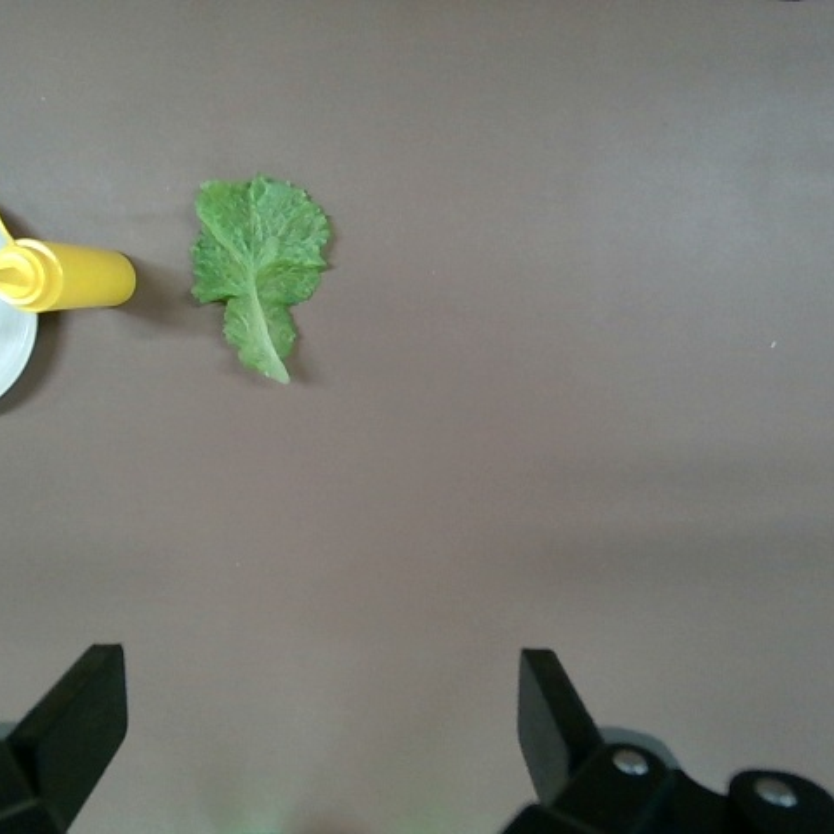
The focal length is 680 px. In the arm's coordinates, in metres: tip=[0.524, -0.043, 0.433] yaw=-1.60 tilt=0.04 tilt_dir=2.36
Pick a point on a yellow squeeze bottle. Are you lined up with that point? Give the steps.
Yellow squeeze bottle: pixel (42, 277)
Spot straight below the gripper: (371, 414)
Error right in the image ≈ -0.208 m
Error up in the image ≈ 0.112 m
Image right, in the arm's axes = (cos(yaw), sin(yaw)) = (cos(-1.60), sin(-1.60)) = (-0.029, -1.000)
Image up, in the arm's axes = (-sin(yaw), cos(yaw)) = (1.000, -0.029)
Move = error right × image right + error up × image up = -0.208 × (-0.029, -1.000) + 0.112 × (1.000, -0.029) = (0.118, 0.205) m
New position = tip + move = (0.524, -0.043) + (0.118, 0.205) = (0.642, 0.162) m
Length of the move = √(0.118² + 0.205²) = 0.237 m
Lined up (within 0.02 m)? 0.237 ≥ 0.02, so no
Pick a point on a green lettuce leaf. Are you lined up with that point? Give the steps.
Green lettuce leaf: pixel (258, 261)
Spot straight below the gripper: (371, 414)
Error right in the image ≈ -0.092 m
Error up in the image ≈ 0.130 m
Image right, in the arm's axes = (cos(yaw), sin(yaw)) = (cos(-1.60), sin(-1.60)) = (-0.029, -1.000)
Image up, in the arm's axes = (-sin(yaw), cos(yaw)) = (1.000, -0.029)
Move = error right × image right + error up × image up = -0.092 × (-0.029, -1.000) + 0.130 × (1.000, -0.029) = (0.133, 0.088) m
New position = tip + move = (0.524, -0.043) + (0.133, 0.088) = (0.657, 0.045) m
Length of the move = √(0.133² + 0.088²) = 0.159 m
Lined up (within 0.02 m)? 0.159 ≥ 0.02, so no
